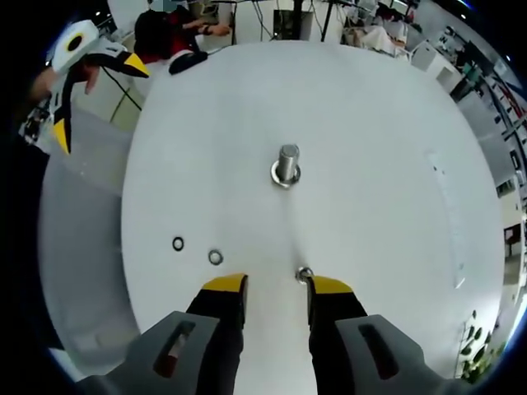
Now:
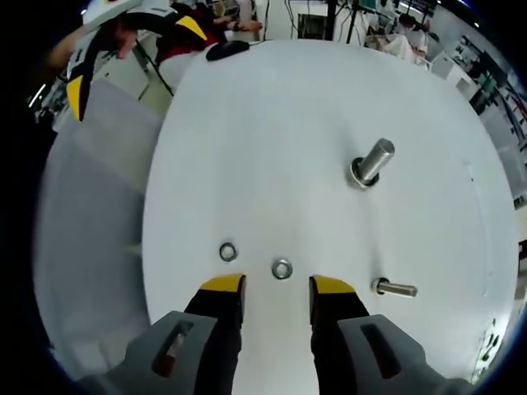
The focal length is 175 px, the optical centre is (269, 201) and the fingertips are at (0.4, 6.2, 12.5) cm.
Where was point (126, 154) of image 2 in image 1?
[105, 170]
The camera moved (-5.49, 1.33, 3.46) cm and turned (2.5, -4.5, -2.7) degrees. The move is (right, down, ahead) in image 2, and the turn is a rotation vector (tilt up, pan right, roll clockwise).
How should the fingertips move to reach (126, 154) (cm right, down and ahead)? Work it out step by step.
In image 1: (105, 170)
Lens distortion: too large to triangulate
Depth by eye ≈ 18.5 cm
Right of the camera ≈ -20.8 cm
Down from the camera ≈ -6.8 cm
Offset = (right, down, depth) − fingertips = (-20.8, -6.8, 18.5) − (0.4, 6.2, 12.5) = (-21.2, -13.0, 6.0) cm
Between the fingers? no
